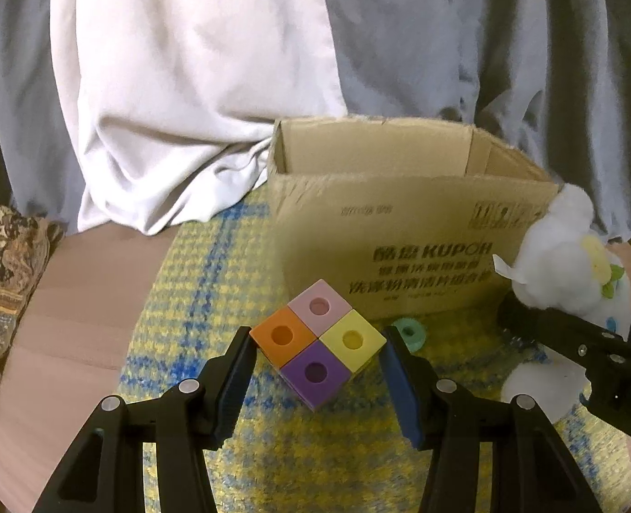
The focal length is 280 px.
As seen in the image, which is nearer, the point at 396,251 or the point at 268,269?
the point at 396,251

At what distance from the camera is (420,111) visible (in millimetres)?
368

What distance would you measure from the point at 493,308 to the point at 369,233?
0.627 ft

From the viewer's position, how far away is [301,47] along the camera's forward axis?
1.086ft

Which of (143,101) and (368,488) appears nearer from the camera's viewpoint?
(368,488)

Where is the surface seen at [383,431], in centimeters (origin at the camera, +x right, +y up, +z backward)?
(5.3, -13.5, -18.2)

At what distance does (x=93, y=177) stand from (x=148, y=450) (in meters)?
0.349

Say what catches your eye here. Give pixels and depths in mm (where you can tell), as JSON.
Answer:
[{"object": "open cardboard box", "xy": [412, 225], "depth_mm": 181}, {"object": "small teal ring", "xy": [409, 335]}, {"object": "four-colour block cube", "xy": [318, 342], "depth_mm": 108}, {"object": "yellow-and-blue mat", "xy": [211, 298], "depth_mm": 288}]

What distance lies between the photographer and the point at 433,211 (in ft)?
0.569

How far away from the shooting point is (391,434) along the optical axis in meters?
0.179

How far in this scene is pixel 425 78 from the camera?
0.321 metres

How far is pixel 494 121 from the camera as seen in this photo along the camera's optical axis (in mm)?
332

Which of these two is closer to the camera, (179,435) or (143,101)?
(179,435)

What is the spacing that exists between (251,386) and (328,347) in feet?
0.473

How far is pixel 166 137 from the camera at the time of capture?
0.336 meters

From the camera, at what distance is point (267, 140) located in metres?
0.427

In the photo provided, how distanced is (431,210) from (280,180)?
0.099 meters

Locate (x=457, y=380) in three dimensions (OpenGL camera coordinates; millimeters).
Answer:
(126, -109, -207)
